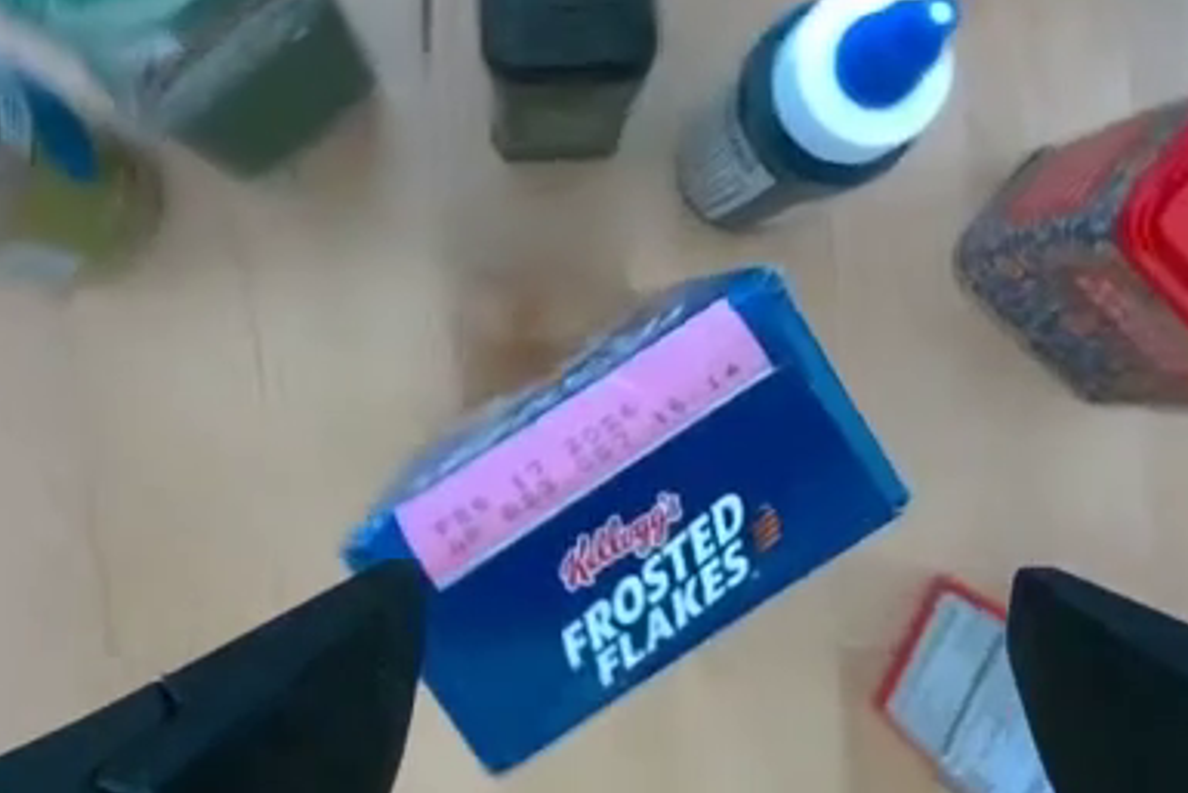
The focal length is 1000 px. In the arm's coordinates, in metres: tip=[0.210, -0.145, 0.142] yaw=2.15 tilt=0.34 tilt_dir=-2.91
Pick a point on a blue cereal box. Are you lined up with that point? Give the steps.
Blue cereal box: pixel (643, 495)
Spot straight below the gripper: (671, 566)
Gap right in the image ≈ -0.003 m
Gap up in the image ≈ 0.010 m
Image right, in the arm's axes = (cos(yaw), sin(yaw)) = (cos(2.15), sin(2.15)) = (-0.547, 0.837)
Image up, in the arm's axes = (-sin(yaw), cos(yaw)) = (-0.837, -0.547)
Move = gap right × image right + gap up × image up = -0.003 × (-0.547, 0.837) + 0.010 × (-0.837, -0.547) = (-0.007, -0.008) m
Goal = tip + move = (0.210, -0.145) + (-0.007, -0.008) = (0.203, -0.153) m
Distance to move = √((-0.007)² + (-0.008)²) = 0.011 m
Lined up (within 0.02 m)? 0.011 < 0.02, so yes
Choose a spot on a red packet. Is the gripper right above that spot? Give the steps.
Red packet: pixel (951, 705)
Spot straight below the gripper: (671, 566)
Gap right in the image ≈ 0.084 m
Gap up in the image ≈ -0.050 m
Image right, in the arm's axes = (cos(yaw), sin(yaw)) = (cos(2.15), sin(2.15)) = (-0.547, 0.837)
Image up, in the arm's axes = (-sin(yaw), cos(yaw)) = (-0.837, -0.547)
Move = gap right × image right + gap up × image up = 0.084 × (-0.547, 0.837) + (-0.050) × (-0.837, -0.547) = (-0.004, 0.098) m
Goal = tip + move = (0.210, -0.145) + (-0.004, 0.098) = (0.206, -0.047) m
Distance to move = √((-0.004)² + 0.098²) = 0.098 m
Lined up (within 0.02 m)? 0.098 ≥ 0.02, so no
